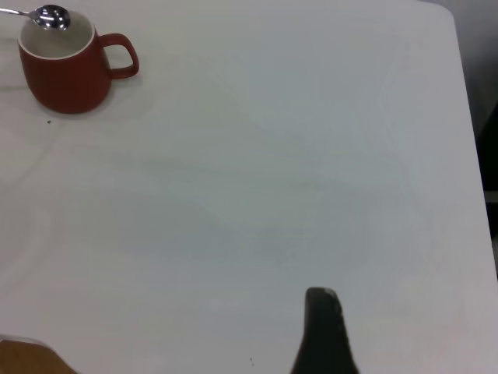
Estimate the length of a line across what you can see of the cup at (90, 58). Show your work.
Physical size ≈ 12.5 cm
Edges: (24, 72), (134, 50)
Apparent size = sqrt((134 - 24)^2 + (72 - 50)^2) = 112 px
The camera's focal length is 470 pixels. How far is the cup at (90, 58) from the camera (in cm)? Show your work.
Distance from the camera = focal length * physical size / apparent size = 470 * 12.5 / 112 = 52.5 cm
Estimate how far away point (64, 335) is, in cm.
44.2
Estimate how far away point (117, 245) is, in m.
0.490
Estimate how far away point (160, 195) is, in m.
0.523
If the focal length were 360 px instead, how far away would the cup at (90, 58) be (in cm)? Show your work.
Distance from the camera = focal length * physical size / apparent size = 360 * 12.5 / 112 = 40.2 cm
